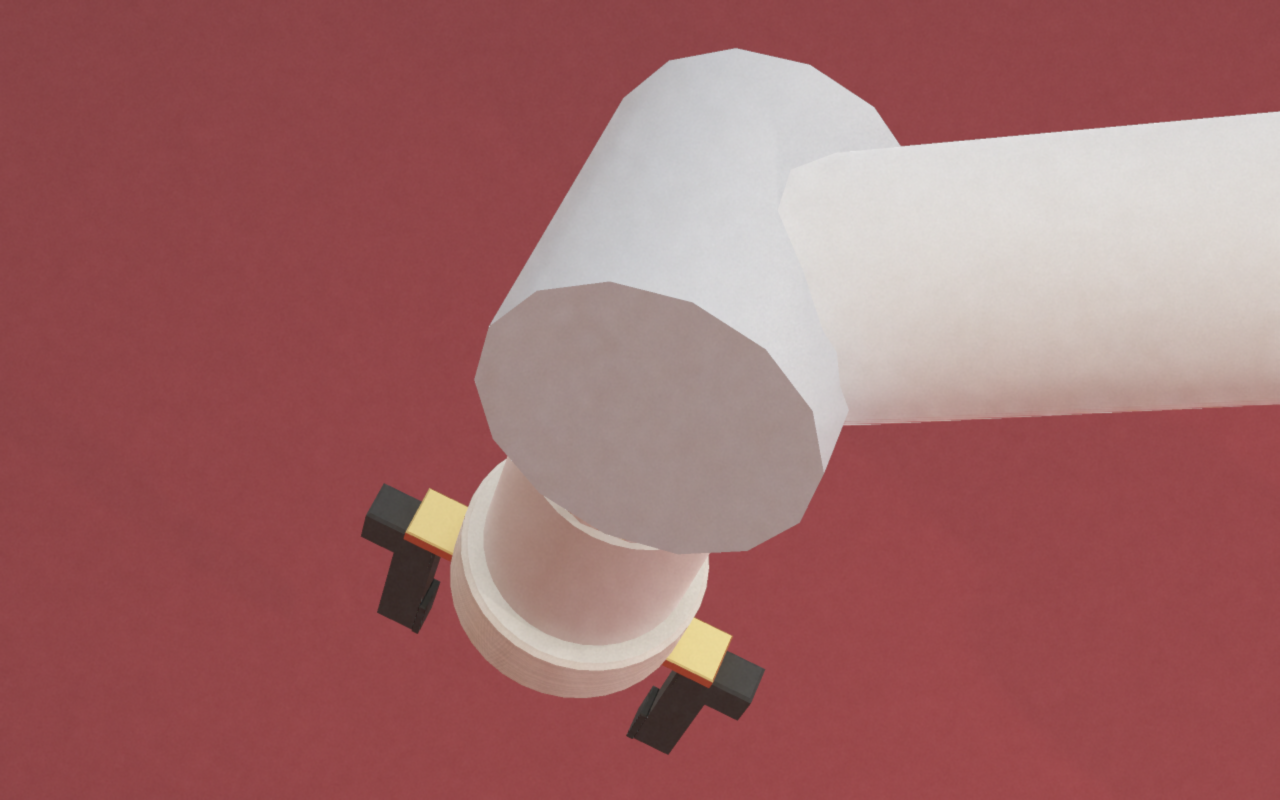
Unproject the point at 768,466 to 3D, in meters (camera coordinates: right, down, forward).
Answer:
(0.027, 0.014, 0.444)

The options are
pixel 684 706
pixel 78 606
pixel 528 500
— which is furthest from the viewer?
pixel 78 606

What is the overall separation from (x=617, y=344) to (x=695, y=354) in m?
0.017

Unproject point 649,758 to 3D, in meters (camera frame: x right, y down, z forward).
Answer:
(0.004, 0.134, 0.791)

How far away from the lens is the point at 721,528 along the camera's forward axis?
0.463 m

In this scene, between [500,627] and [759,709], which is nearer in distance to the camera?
[500,627]

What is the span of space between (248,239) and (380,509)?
1.309ft

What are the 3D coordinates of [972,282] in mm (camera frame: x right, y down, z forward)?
(67, -24, 428)

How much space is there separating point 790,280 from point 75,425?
54.8 cm

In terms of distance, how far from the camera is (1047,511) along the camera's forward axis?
882mm

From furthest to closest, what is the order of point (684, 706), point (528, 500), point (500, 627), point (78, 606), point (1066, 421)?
point (1066, 421), point (78, 606), point (684, 706), point (500, 627), point (528, 500)

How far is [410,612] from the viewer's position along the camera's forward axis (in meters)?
0.675

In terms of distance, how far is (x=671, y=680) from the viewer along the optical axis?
637 millimetres

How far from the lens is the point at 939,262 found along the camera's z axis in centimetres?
43.0

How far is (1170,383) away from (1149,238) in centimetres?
3.2

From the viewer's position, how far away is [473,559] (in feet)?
1.943

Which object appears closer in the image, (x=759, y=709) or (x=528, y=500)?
(x=528, y=500)

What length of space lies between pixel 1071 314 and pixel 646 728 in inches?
11.50

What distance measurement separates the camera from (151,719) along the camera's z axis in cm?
80.0

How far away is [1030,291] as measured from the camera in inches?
16.72

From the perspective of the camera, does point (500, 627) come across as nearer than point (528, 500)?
No

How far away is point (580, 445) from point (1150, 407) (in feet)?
0.398

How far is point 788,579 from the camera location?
2.802 feet
